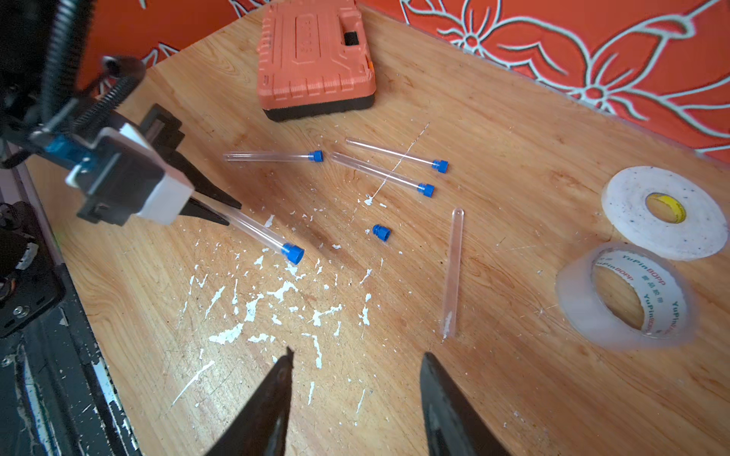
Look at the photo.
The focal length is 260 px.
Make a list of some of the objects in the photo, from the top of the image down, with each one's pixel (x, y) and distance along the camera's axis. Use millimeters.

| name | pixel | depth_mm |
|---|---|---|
| orange plastic case | [315, 59] | 426 |
| blue cap | [383, 233] | 322 |
| white tape roll | [568, 276] | 278 |

